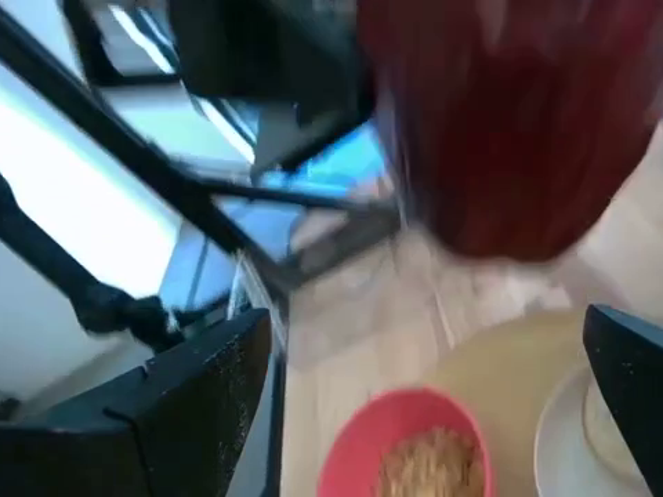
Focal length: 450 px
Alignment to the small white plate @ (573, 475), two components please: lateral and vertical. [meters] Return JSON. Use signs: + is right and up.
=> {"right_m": 0.131, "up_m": -0.225}
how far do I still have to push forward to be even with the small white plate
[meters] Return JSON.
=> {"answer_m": 0.162}
